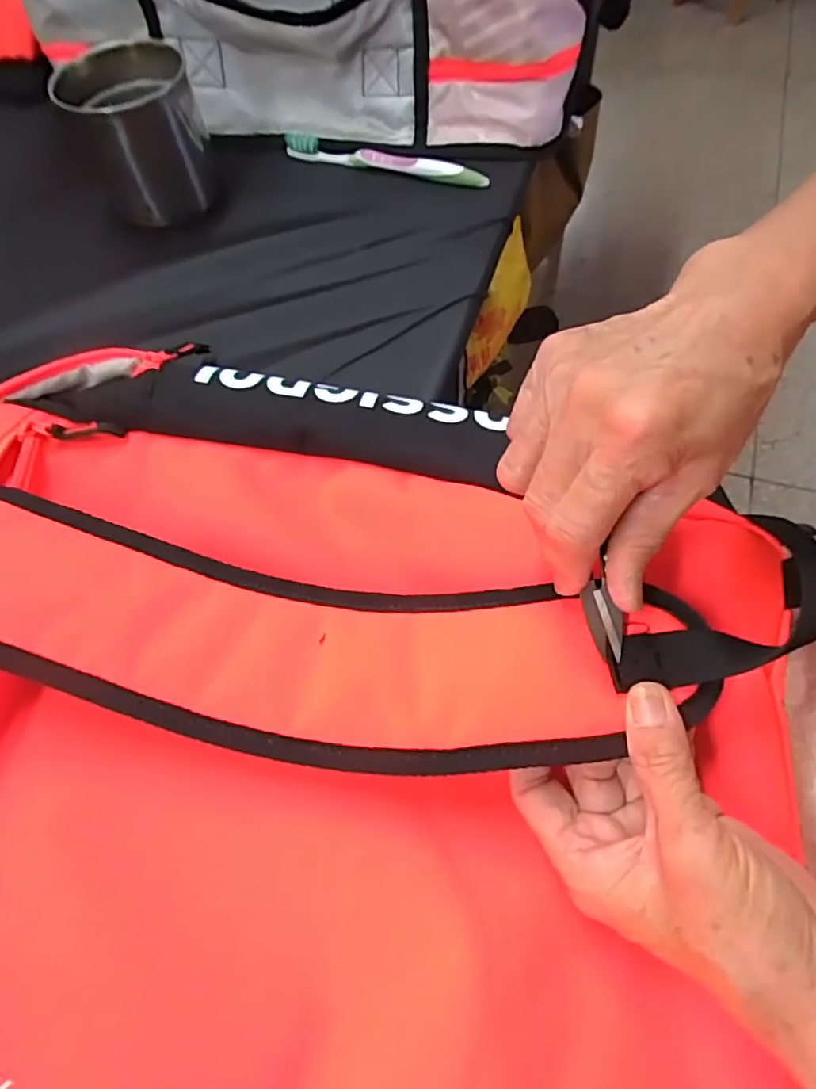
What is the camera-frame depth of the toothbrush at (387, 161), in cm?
50.9
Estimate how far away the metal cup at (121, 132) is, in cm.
48.0
